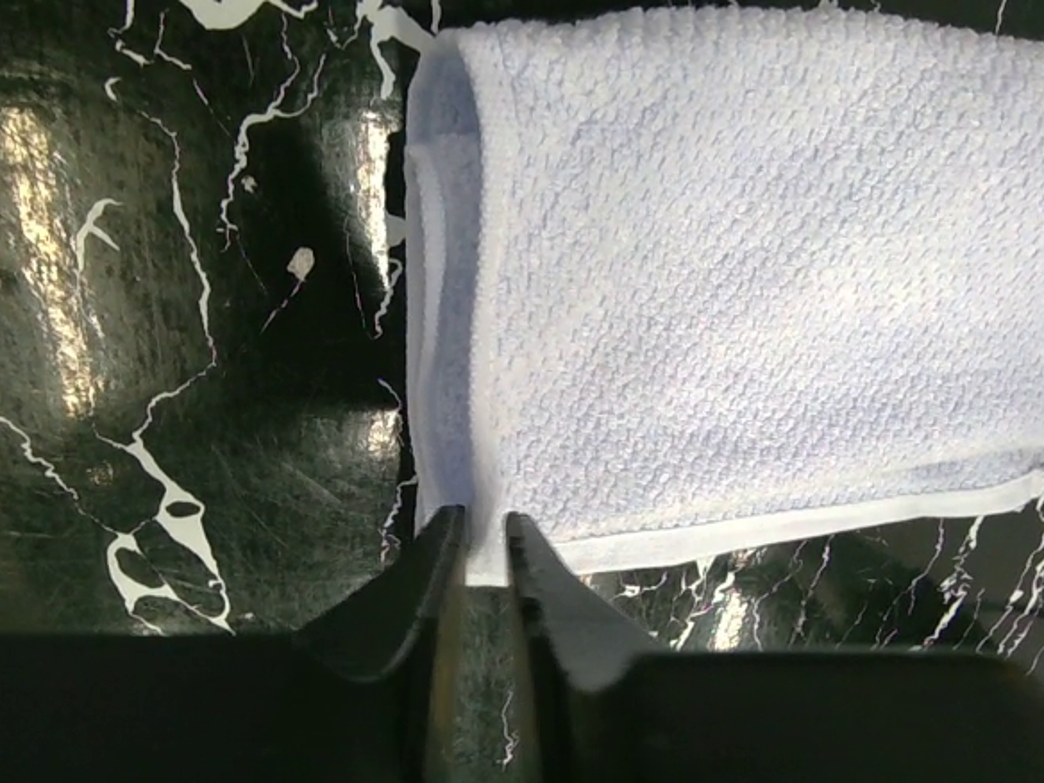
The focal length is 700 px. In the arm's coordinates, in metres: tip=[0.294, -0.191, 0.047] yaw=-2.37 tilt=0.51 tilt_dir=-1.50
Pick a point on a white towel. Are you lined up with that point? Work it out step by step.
White towel: pixel (735, 254)
Spot straight below the gripper: (465, 493)
Error right in the image ≈ 0.066 m
Error up in the image ≈ 0.050 m
Image right, in the arm's axes = (cos(yaw), sin(yaw)) = (cos(-2.37), sin(-2.37)) = (-0.717, -0.697)
Image up, in the arm's axes = (-sin(yaw), cos(yaw)) = (0.697, -0.717)
Move = error right × image right + error up × image up = 0.066 × (-0.717, -0.697) + 0.050 × (0.697, -0.717) = (-0.012, -0.082) m
Target = tip + move = (0.294, -0.191) + (-0.012, -0.082) = (0.282, -0.273) m
Distance to move = √((-0.012)² + (-0.082)²) = 0.083 m
Lined up (within 0.02 m)? 0.083 ≥ 0.02, so no
